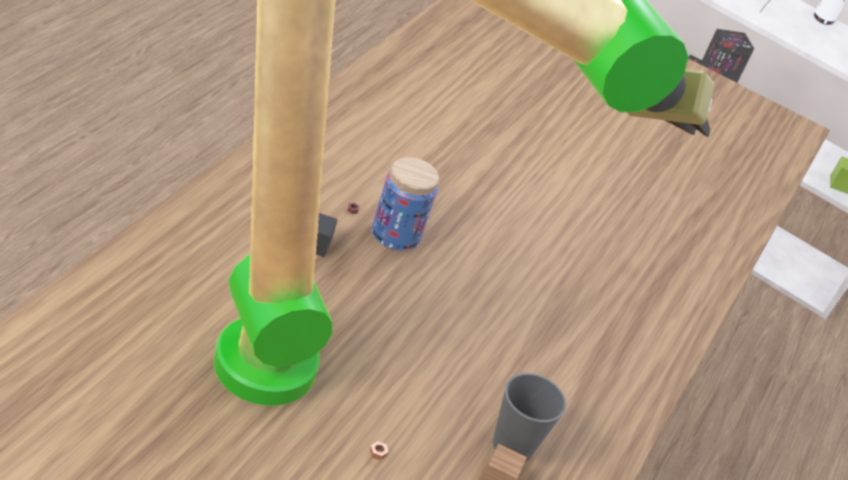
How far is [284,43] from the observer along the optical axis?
1227mm

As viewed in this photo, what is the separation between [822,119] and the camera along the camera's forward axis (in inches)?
151.94

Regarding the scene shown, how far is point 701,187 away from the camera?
2.18 m

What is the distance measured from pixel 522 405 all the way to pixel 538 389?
0.03 meters

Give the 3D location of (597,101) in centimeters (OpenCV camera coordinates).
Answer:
(31.6, -25.2, 230.0)

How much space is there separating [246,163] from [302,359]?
0.47 metres

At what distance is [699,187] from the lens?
217.4 centimetres

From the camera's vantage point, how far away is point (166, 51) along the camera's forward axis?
338.9cm

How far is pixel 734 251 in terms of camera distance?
2.06 m

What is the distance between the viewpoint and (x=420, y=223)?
5.967 ft

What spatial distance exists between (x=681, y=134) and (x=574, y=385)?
72.8 cm

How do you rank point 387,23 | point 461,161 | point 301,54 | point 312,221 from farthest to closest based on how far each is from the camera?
point 387,23 > point 461,161 > point 312,221 > point 301,54

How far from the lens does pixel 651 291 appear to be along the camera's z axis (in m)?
1.93

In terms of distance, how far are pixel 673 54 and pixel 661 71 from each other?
22 mm

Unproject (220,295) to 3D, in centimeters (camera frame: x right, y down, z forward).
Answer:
(-27.2, 7.4, 168.9)

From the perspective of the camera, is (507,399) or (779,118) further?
(779,118)

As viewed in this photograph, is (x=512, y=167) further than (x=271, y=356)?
Yes
